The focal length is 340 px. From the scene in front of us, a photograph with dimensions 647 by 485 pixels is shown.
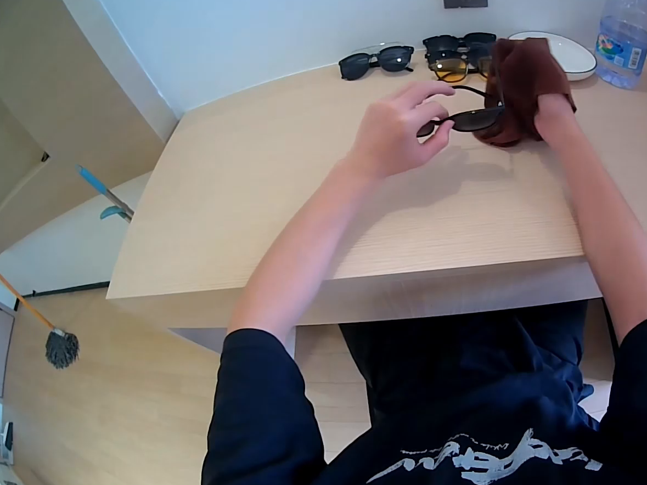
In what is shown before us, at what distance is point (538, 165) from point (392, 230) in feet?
0.681

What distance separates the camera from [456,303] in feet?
1.371

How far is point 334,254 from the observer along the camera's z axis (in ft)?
1.228

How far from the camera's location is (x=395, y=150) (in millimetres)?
325

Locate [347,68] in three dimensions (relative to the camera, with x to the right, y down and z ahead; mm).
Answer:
(32, -322, 566)

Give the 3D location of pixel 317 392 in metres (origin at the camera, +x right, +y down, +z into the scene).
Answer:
(-0.038, 0.534, 1.135)

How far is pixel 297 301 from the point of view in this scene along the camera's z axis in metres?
0.365

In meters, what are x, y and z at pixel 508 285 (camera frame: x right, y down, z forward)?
(0.226, 0.051, 0.368)

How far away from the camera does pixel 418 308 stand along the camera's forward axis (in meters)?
0.436

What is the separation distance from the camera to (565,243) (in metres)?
0.300

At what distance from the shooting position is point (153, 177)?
0.635 meters

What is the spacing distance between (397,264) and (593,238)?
21.6cm

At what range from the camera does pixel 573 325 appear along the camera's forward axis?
45.9 cm

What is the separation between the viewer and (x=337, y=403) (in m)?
1.118
